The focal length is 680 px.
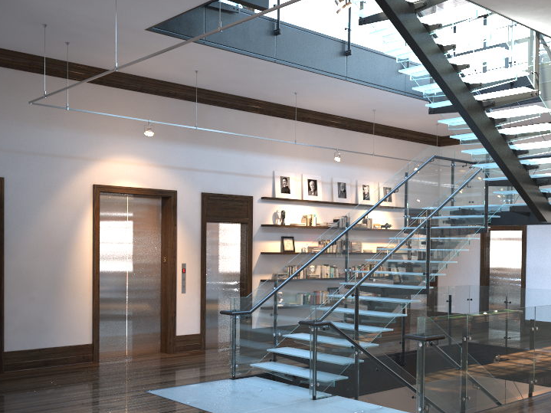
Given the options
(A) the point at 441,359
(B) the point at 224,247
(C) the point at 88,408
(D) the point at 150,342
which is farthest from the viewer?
(B) the point at 224,247

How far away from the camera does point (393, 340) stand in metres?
11.3

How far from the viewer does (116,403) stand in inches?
298

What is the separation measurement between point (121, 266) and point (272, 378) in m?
3.15

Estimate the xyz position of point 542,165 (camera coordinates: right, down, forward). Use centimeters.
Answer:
(371, -57, 940)

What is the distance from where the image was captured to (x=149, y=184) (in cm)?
1100

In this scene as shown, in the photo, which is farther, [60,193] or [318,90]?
[318,90]

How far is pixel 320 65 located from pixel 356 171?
13.7ft

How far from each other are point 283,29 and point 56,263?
4696mm

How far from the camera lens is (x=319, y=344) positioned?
788cm

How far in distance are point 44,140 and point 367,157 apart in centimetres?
693

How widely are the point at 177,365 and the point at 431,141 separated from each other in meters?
8.61

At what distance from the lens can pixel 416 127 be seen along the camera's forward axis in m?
14.8

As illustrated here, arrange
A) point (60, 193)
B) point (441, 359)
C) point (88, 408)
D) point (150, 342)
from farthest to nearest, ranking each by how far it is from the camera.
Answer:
point (150, 342)
point (60, 193)
point (88, 408)
point (441, 359)

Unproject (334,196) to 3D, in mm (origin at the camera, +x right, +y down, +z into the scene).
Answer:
(1186, -195, 13666)

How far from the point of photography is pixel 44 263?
387 inches

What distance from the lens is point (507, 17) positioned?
7.76m

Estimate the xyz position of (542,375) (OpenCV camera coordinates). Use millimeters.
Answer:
(3317, 2090, 8214)

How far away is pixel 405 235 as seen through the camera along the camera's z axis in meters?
9.11

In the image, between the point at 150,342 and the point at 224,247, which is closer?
the point at 150,342

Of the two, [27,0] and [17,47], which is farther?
[17,47]

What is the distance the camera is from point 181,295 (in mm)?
11288

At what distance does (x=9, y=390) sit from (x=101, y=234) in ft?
10.2
